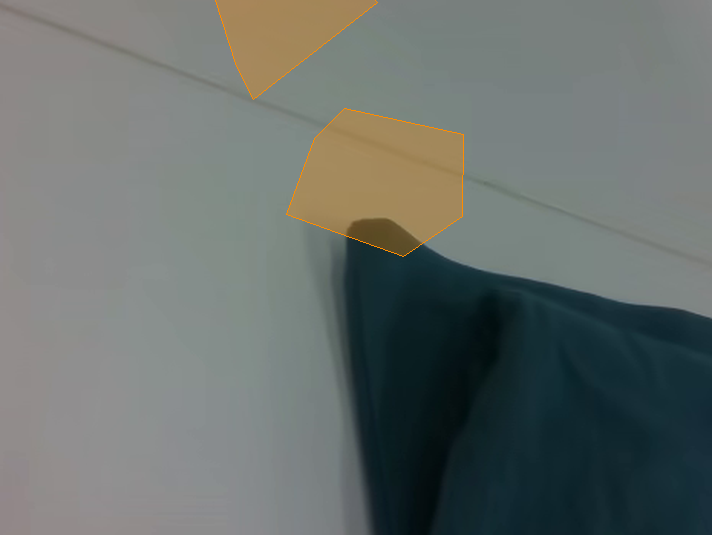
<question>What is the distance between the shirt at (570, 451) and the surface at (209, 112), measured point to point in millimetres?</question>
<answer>146</answer>
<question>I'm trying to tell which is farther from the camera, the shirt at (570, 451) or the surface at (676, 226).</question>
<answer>surface at (676, 226)</answer>
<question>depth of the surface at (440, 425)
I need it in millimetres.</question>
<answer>250</answer>
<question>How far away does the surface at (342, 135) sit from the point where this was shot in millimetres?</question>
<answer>314</answer>
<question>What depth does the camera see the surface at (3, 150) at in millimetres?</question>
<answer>238</answer>
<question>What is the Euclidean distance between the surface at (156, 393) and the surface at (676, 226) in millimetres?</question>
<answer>246</answer>
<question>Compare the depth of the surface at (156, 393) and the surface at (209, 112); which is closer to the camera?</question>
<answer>surface at (156, 393)</answer>
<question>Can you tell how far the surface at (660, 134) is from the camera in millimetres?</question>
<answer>430</answer>
